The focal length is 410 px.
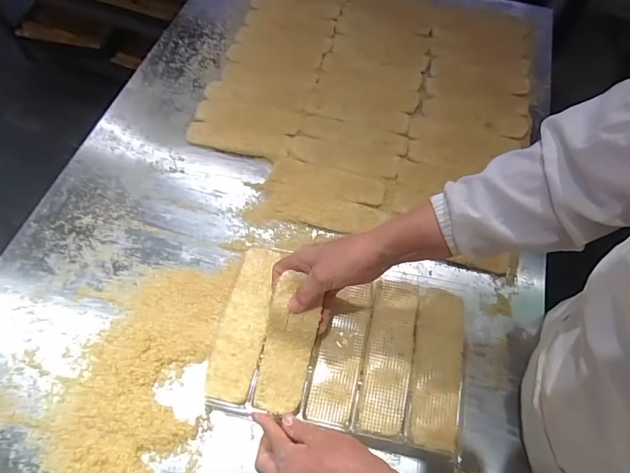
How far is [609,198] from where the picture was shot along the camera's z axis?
327 millimetres

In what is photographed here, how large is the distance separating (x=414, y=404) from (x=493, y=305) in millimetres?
208

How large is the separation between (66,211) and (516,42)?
90.9 centimetres

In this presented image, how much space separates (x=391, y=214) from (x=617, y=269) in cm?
42.5

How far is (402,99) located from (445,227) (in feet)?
1.486

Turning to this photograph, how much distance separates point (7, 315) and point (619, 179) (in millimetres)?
739

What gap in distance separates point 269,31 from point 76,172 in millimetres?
472

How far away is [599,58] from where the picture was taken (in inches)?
43.34

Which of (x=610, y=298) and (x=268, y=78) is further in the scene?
(x=268, y=78)

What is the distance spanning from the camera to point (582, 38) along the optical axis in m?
1.044

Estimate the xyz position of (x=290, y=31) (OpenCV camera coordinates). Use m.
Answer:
(-0.051, -0.431, 0.871)

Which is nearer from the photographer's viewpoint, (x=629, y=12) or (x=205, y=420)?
(x=205, y=420)

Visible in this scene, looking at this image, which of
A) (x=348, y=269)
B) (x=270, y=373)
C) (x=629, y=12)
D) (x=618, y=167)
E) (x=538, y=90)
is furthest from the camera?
(x=629, y=12)

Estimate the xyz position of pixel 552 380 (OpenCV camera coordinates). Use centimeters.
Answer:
(20.8, 12.6, 35.1)

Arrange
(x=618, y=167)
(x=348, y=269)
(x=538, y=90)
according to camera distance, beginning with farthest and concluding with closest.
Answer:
1. (x=538, y=90)
2. (x=348, y=269)
3. (x=618, y=167)

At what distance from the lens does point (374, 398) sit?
47.5 cm

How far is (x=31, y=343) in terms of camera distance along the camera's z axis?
0.575 metres

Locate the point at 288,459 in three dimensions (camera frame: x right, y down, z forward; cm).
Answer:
(-2.5, 21.4, 39.6)

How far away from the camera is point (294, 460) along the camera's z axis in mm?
392

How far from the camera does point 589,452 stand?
277 millimetres

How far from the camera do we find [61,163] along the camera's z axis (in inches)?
69.45

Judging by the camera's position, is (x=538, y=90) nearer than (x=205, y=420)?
No

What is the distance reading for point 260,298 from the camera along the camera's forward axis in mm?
527
